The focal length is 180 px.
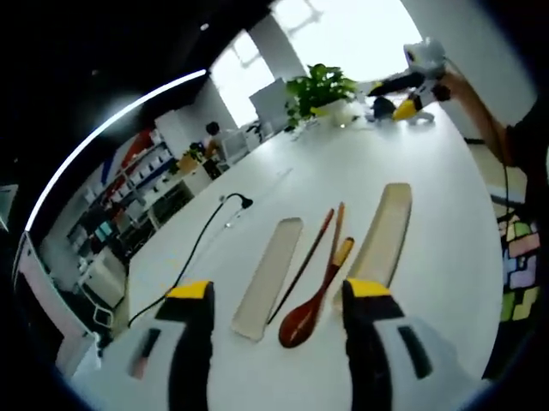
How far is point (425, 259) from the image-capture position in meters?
0.163

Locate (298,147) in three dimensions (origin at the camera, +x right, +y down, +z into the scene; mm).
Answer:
(84, -253, 796)

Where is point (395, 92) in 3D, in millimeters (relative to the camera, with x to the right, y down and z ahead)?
(237, -226, 257)

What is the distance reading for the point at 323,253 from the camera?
0.864 feet

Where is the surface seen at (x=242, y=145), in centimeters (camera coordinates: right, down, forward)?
(-58.0, -89.3, 264.6)

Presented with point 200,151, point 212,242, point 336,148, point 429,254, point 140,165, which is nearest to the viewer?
point 429,254

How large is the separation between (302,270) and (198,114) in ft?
17.912

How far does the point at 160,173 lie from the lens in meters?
3.763

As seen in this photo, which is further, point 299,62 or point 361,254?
point 299,62

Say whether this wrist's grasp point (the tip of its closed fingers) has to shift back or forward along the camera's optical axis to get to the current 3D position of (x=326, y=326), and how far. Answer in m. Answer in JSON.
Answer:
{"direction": "forward", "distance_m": 0.043}

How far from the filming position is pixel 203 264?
0.381 meters

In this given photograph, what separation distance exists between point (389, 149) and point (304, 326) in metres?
0.477

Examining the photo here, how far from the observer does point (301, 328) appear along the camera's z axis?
0.171m

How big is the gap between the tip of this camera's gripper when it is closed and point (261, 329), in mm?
141

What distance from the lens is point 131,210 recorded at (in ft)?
9.931

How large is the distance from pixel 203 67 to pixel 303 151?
4059mm

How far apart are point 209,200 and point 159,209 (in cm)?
376.3

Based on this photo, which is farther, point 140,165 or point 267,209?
point 140,165

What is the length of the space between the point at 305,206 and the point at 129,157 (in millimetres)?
4892

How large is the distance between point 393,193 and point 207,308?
0.321 m

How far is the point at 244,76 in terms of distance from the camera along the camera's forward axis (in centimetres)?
277.0

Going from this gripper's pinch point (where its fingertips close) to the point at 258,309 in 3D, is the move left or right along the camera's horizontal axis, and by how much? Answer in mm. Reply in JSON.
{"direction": "left", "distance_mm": 28}

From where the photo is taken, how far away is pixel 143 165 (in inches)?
136.73

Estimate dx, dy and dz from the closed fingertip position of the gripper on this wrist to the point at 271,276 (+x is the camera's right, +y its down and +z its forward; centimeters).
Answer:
(-1.1, 6.7, 14.7)

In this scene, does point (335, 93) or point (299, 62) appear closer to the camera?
point (335, 93)

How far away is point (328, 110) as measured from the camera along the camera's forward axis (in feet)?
2.509

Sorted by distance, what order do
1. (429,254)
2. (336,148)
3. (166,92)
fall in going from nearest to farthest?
(429,254), (336,148), (166,92)
